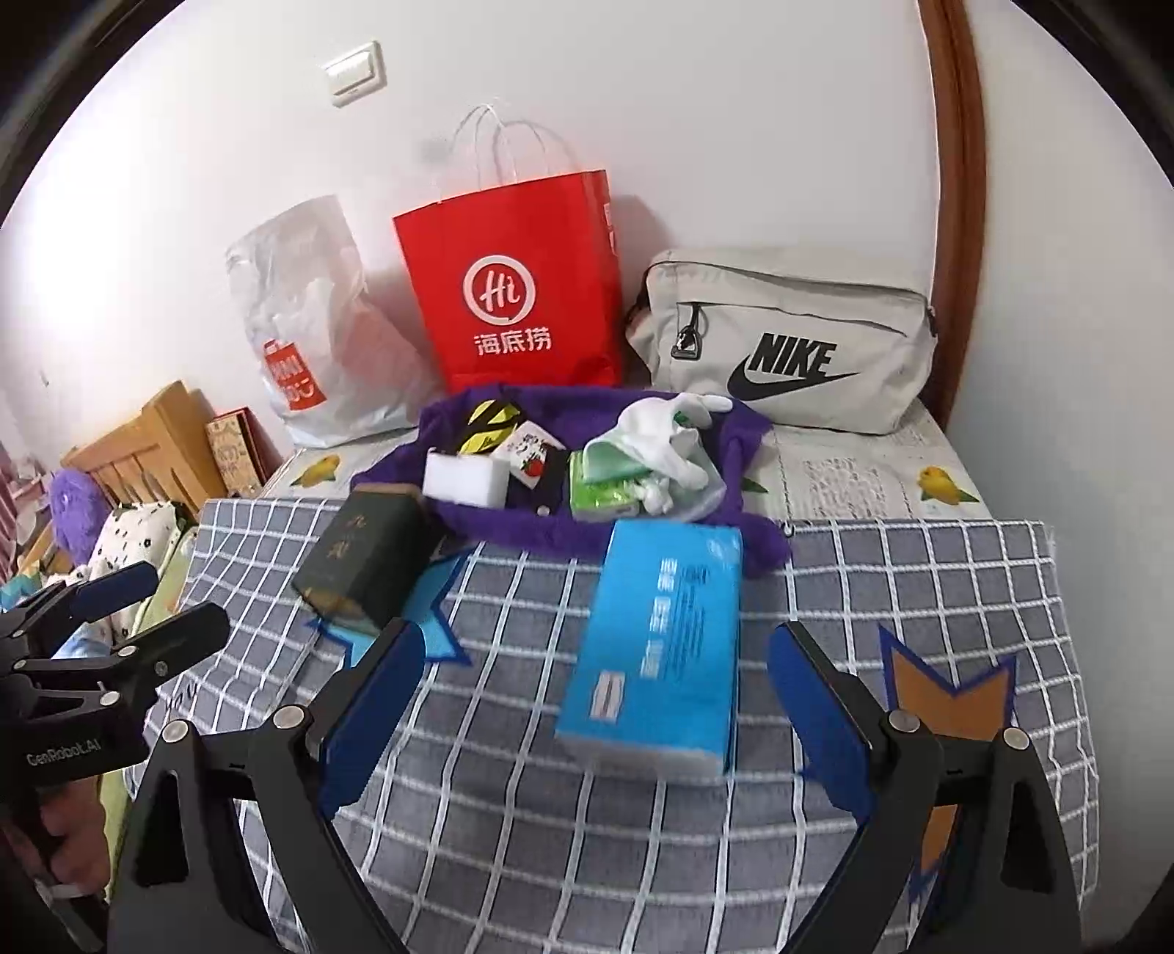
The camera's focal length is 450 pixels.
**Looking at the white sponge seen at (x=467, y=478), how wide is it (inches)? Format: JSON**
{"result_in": 1.7}

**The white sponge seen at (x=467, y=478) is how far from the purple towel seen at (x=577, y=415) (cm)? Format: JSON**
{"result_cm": 17.1}

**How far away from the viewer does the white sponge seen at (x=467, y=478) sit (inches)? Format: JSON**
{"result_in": 15.3}

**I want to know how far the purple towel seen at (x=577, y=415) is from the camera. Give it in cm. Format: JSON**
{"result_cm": 51.0}

